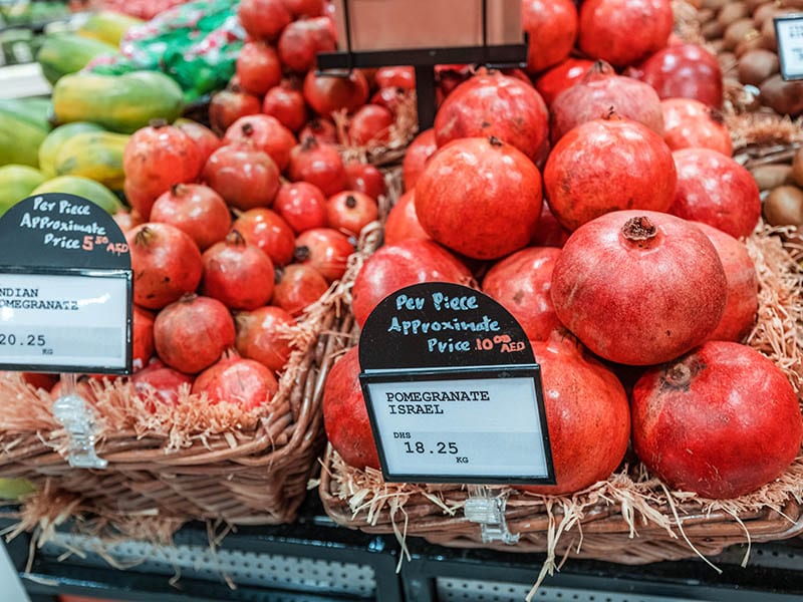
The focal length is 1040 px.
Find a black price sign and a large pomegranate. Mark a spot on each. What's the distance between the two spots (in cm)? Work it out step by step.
Black price sign: pixel (454, 390), depth ≈ 61.7 cm
Large pomegranate: pixel (638, 287), depth ≈ 65.6 cm
Offset in the image plane ≈ 13.3 cm
Depth offset = 65.6 - 61.7 = 3.9 cm
Distance = √(offset in the image plane² + depth offset²) = √(13.3² + 3.9²) = 13.9 cm
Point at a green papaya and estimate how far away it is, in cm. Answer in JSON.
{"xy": [117, 99], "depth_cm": 118.4}
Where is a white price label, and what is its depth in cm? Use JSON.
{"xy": [459, 429], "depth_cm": 63.0}
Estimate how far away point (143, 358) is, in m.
0.862
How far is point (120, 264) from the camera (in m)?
0.734
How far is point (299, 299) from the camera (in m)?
0.939
